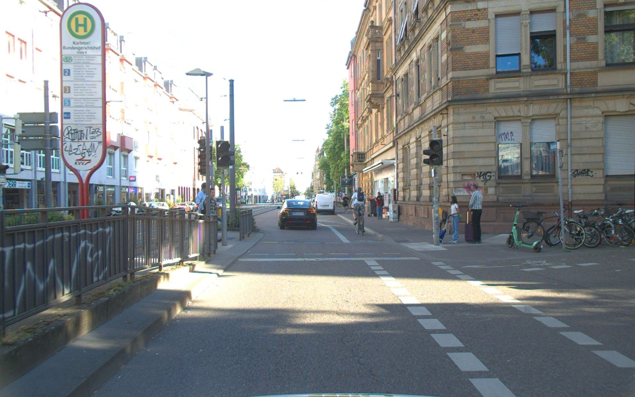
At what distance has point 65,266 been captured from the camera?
511 centimetres

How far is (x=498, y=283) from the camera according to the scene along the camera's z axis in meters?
9.00

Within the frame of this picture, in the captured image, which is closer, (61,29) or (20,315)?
(20,315)

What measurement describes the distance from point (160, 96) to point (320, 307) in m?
68.3

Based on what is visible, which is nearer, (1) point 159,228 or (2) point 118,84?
(1) point 159,228

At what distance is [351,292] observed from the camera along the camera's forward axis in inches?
321

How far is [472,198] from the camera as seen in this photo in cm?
1641

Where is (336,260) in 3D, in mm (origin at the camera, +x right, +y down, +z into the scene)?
(308, 1429, 12257)

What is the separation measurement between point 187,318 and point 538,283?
5.61 meters

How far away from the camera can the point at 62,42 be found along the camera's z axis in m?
6.47

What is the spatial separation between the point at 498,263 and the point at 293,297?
216 inches

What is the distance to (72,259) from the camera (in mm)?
5223

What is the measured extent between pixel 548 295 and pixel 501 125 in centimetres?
1291

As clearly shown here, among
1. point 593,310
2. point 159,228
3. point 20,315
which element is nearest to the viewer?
point 20,315

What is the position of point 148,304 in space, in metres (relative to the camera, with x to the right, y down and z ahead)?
(-2.15, 1.29, 6.59)

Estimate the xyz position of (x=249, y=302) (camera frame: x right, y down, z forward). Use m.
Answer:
(-1.03, 1.45, 7.58)

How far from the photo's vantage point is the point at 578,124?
1889 cm

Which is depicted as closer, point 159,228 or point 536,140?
point 159,228

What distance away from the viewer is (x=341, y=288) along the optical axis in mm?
8564

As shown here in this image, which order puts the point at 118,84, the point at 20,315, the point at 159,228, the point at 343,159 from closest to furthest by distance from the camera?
the point at 20,315
the point at 159,228
the point at 118,84
the point at 343,159

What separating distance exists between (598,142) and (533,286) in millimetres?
12263

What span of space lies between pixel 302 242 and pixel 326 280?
8.47 metres

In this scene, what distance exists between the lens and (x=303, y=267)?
11.1 m
